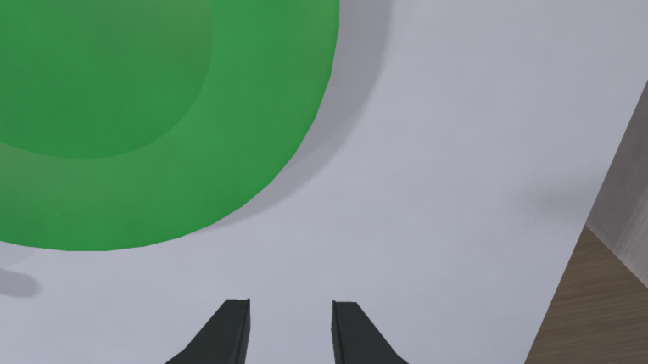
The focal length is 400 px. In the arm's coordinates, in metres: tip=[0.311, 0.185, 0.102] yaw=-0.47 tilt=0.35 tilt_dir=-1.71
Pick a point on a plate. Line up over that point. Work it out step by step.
Plate: at (117, 104)
Where the gripper would land: (268, 130)
Error right in the image ≈ -0.068 m
Error up in the image ≈ 0.009 m
Image right, in the arm's axes = (cos(yaw), sin(yaw)) = (cos(-0.47), sin(-0.47)) = (0.892, -0.453)
Image up, in the arm's axes = (-sin(yaw), cos(yaw)) = (0.453, 0.892)
Move = error right × image right + error up × image up = -0.068 × (0.892, -0.453) + 0.009 × (0.453, 0.892) = (-0.057, 0.039) m
Target = tip + move = (0.311, 0.185) + (-0.057, 0.039) = (0.254, 0.224) m
Distance to move = √((-0.057)² + 0.039²) = 0.069 m
Lined up before the move (within 0.02 m)? 0.069 ≥ 0.02, so no
